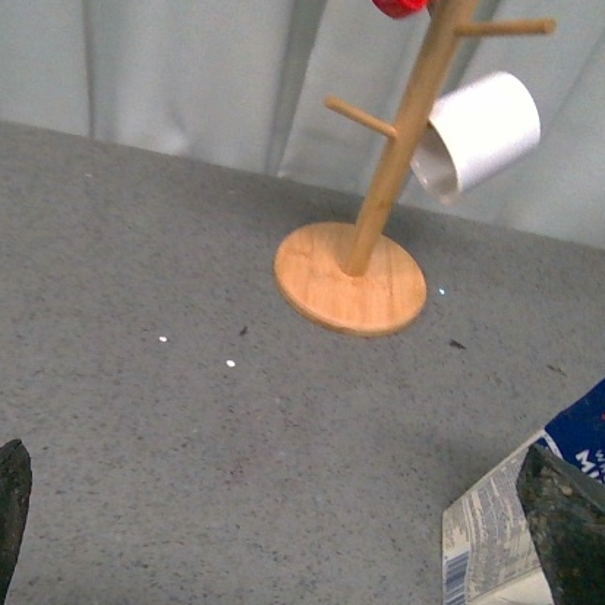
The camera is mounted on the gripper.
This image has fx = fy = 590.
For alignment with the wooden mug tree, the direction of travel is right.
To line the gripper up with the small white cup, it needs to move 6.7 in right.
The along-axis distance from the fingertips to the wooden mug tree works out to 15.0 in.
